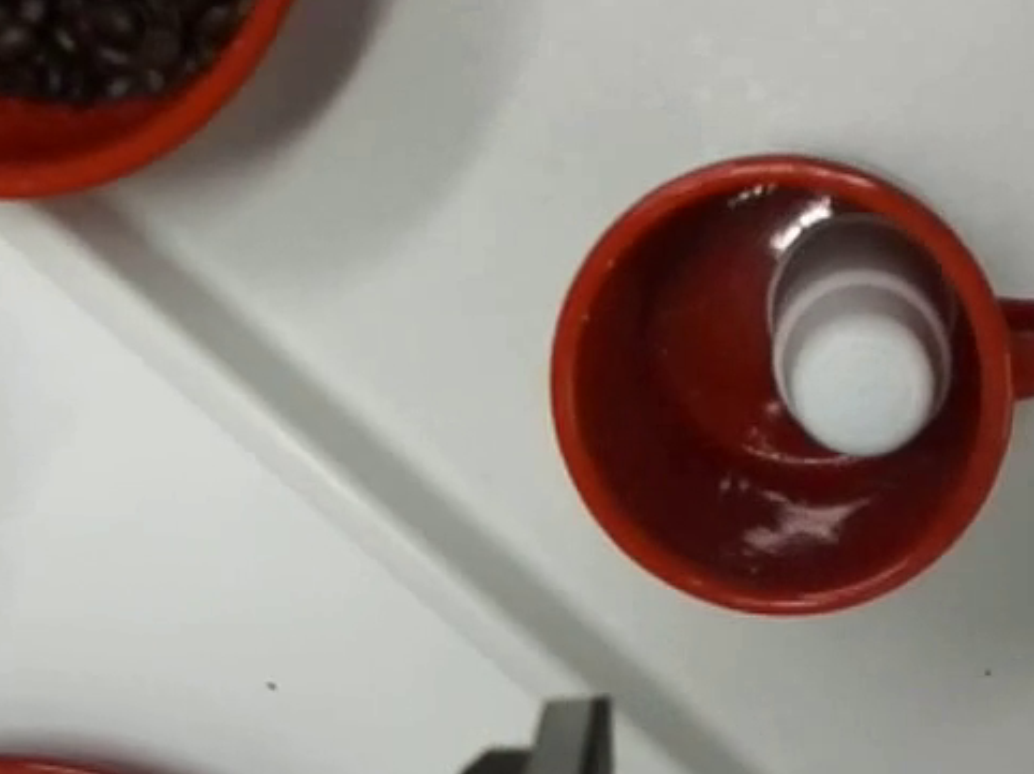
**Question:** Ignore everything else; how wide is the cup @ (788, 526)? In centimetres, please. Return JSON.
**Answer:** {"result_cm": 8.9}

